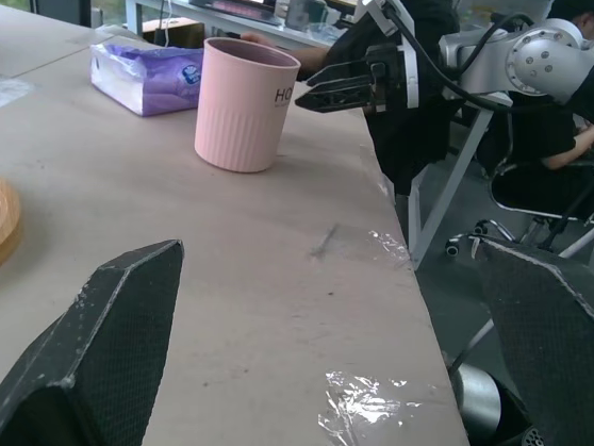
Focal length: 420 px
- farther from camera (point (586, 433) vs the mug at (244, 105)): The mug at (244, 105).
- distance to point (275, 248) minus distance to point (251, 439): 0.113m.
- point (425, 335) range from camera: 0.250m.
